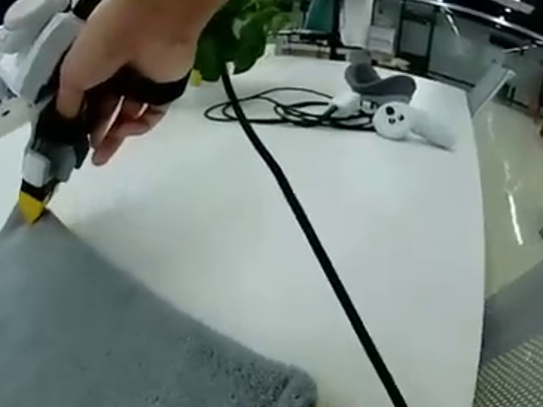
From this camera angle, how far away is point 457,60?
5393mm

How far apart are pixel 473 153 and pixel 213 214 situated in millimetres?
442

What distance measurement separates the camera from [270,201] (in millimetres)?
299

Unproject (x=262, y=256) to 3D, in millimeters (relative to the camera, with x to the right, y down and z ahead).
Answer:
(-7, 39, 234)

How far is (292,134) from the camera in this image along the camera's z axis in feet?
1.513

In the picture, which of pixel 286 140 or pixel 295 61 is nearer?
pixel 286 140

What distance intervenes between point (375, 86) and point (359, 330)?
21.28 inches

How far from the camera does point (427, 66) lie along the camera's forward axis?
579.9cm

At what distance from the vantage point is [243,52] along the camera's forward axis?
0.552 meters

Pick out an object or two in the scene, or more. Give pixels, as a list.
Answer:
- towel (49, 400)

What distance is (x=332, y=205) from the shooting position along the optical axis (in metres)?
0.294

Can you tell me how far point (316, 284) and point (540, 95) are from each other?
758.3 centimetres

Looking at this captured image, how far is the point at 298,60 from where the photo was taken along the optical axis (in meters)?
1.427

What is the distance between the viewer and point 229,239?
0.821ft

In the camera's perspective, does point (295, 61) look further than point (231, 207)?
Yes

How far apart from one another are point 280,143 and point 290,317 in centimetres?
28.8

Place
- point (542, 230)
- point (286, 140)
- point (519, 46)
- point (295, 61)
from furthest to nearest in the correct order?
1. point (519, 46)
2. point (542, 230)
3. point (295, 61)
4. point (286, 140)

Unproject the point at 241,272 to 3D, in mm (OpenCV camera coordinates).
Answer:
(-21, 48, 218)
